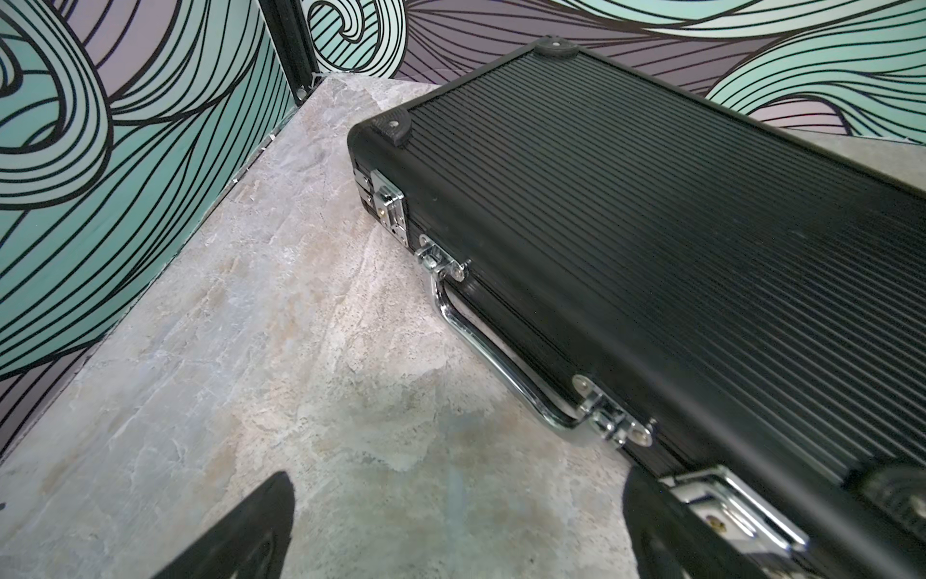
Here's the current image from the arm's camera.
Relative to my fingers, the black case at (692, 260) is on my right.
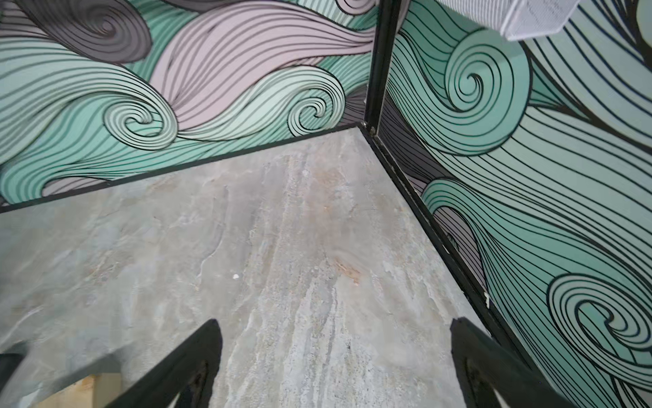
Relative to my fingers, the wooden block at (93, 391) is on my left.
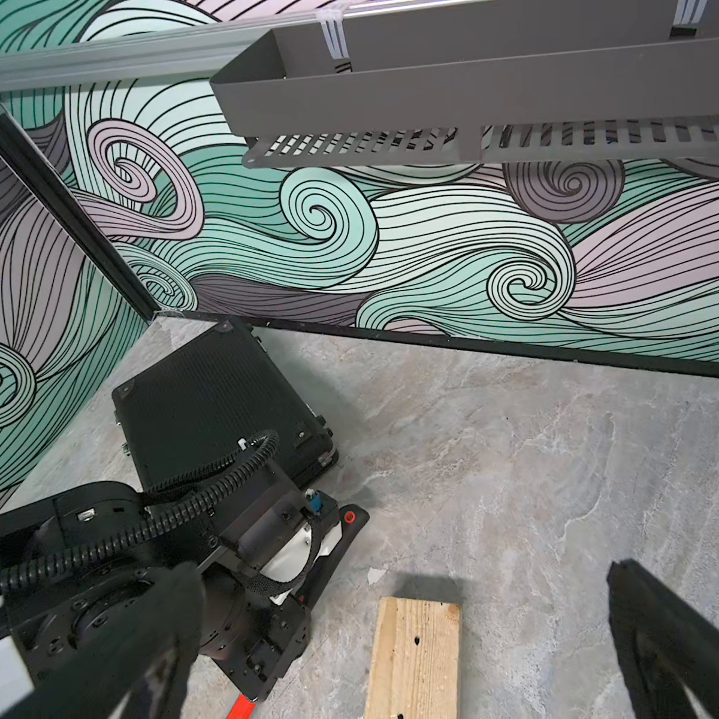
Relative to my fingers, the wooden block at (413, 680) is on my right.
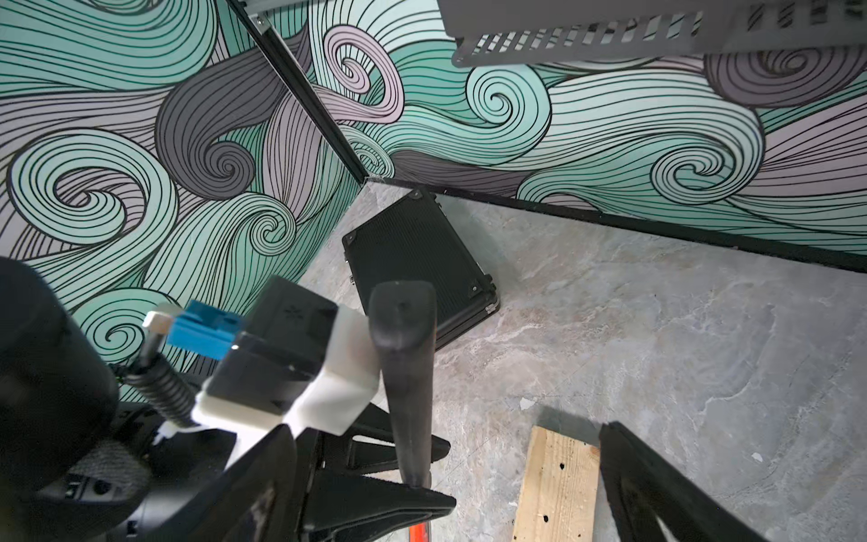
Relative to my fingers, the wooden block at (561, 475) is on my right.
